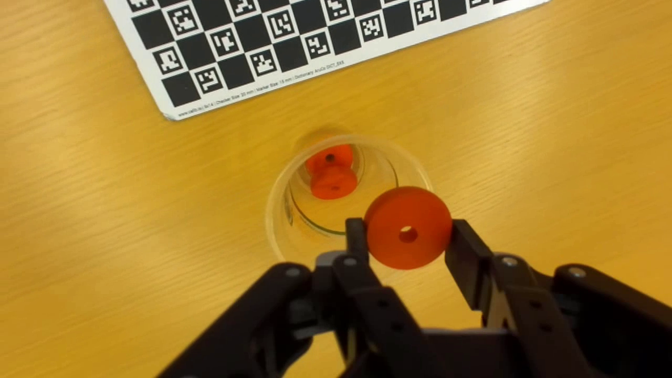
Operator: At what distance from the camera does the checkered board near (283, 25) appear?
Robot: 10.3 in
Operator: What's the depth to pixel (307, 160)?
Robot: 10.9 in
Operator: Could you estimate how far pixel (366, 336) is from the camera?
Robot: 3.5 in
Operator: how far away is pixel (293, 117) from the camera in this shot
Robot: 11.6 in
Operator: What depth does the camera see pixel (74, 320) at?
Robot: 13.0 in
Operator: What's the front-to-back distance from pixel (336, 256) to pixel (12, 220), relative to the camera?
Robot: 6.2 in
